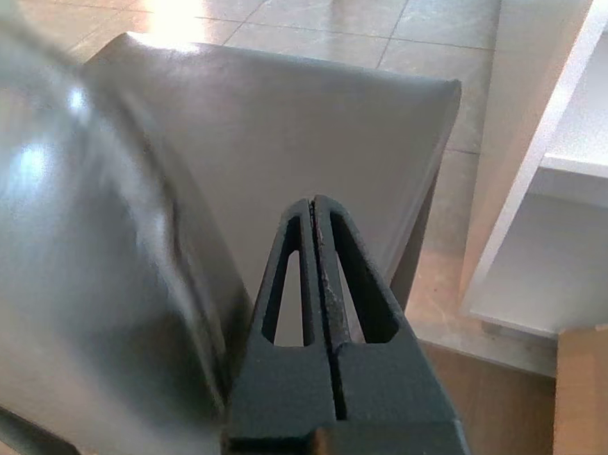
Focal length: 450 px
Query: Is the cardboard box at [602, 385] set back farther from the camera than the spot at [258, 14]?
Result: no
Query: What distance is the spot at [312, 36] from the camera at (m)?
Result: about 1.783 m
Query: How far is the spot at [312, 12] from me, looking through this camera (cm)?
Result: about 193.2 cm
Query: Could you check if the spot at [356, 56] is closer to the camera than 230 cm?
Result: yes
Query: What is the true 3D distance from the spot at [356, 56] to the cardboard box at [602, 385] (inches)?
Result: about 52.9 in
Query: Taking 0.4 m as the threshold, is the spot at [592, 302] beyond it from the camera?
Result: yes
